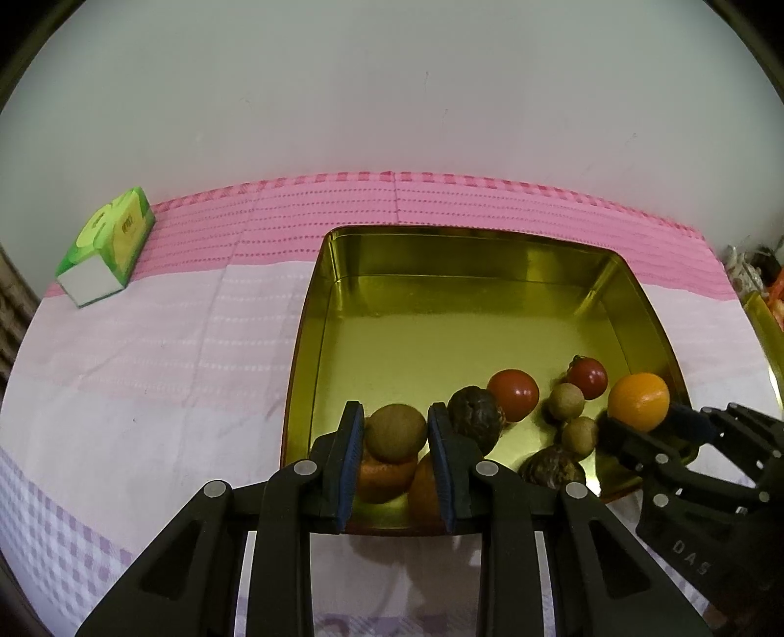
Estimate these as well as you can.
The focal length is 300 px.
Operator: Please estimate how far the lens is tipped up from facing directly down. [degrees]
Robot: 36°.
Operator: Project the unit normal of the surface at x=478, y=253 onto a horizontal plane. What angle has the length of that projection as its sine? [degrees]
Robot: 88°.
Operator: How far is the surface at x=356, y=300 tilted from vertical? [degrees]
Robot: 89°.
